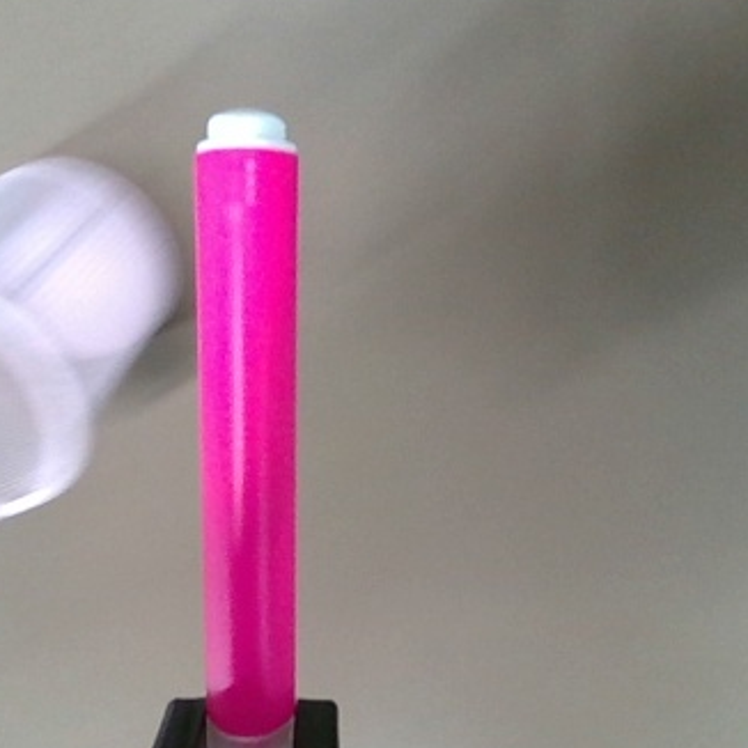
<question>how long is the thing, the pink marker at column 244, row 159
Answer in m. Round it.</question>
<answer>Around 0.10 m.</answer>
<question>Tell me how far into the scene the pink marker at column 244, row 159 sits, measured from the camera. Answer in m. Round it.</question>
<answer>Around 0.13 m.</answer>
